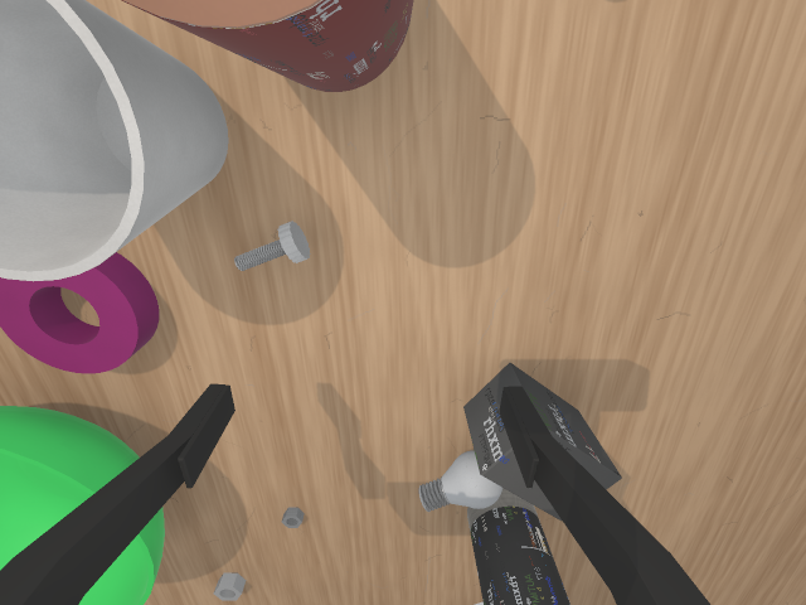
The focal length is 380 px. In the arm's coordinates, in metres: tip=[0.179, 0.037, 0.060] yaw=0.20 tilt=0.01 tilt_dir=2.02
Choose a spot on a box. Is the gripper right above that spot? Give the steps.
Box: at (558, 422)
Going straight down, the gripper lands at: (375, 325)
Gap right in the image ≈ 0.096 m
Gap up in the image ≈ -0.035 m
Image right, in the arm's axes = (cos(yaw), sin(yaw)) = (cos(0.20), sin(0.20)) = (0.980, 0.199)
Image up, in the arm's axes = (-sin(yaw), cos(yaw)) = (-0.199, 0.980)
Move = gap right · image right + gap up · image up = 0.096 · (0.980, 0.199) + (-0.035) · (-0.199, 0.980) = (0.101, -0.015) m
New position = tip + move = (0.179, 0.037) + (0.101, -0.015) = (0.280, 0.022) m
Length of the move = √(0.101² + (-0.015)²) = 0.102 m
Lined up (within 0.02 m)? 0.102 ≥ 0.02, so no
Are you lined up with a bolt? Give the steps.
Bolt: at (287, 245)
Going straight down, the gripper lands at: (375, 325)
Gap right in the image ≈ -0.040 m
Gap up in the image ≈ 0.051 m
Image right, in the arm's axes = (cos(yaw), sin(yaw)) = (cos(0.20), sin(0.20)) = (0.980, 0.199)
Image up, in the arm's axes = (-sin(yaw), cos(yaw)) = (-0.199, 0.980)
Move = gap right · image right + gap up · image up = -0.040 · (0.980, 0.199) + 0.051 · (-0.199, 0.980) = (-0.049, 0.042) m
New position = tip + move = (0.179, 0.037) + (-0.049, 0.042) = (0.130, 0.079) m
Length of the move = √((-0.049)² + 0.042²) = 0.065 m
Lined up (within 0.02 m)? 0.065 ≥ 0.02, so no
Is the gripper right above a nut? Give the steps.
Nut: at (292, 517)
Going straight down, the gripper lands at: (375, 325)
Gap right in the image ≈ -0.058 m
Gap up in the image ≈ -0.152 m
Image right, in the arm's axes = (cos(yaw), sin(yaw)) = (cos(0.20), sin(0.20)) = (0.980, 0.199)
Image up, in the arm's axes = (-sin(yaw), cos(yaw)) = (-0.199, 0.980)
Move = gap right · image right + gap up · image up = -0.058 · (0.980, 0.199) + (-0.152) · (-0.199, 0.980) = (-0.027, -0.161) m
New position = tip + move = (0.179, 0.037) + (-0.027, -0.161) = (0.152, -0.124) m
Length of the move = √((-0.027)² + (-0.161)²) = 0.163 m
Lined up (within 0.02 m)? 0.163 ≥ 0.02, so no
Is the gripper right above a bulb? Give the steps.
Bulb: at (460, 487)
Going straight down, the gripper lands at: (375, 325)
Gap right in the image ≈ 0.052 m
Gap up in the image ≈ -0.096 m
Image right, in the arm's axes = (cos(yaw), sin(yaw)) = (cos(0.20), sin(0.20)) = (0.980, 0.199)
Image up, in the arm's axes = (-sin(yaw), cos(yaw)) = (-0.199, 0.980)
Move = gap right · image right + gap up · image up = 0.052 · (0.980, 0.199) + (-0.096) · (-0.199, 0.980) = (0.070, -0.084) m
New position = tip + move = (0.179, 0.037) + (0.070, -0.084) = (0.249, -0.047) m
Length of the move = √(0.070² + (-0.084)²) = 0.109 m
Lined up (within 0.02 m)? 0.109 ≥ 0.02, so no
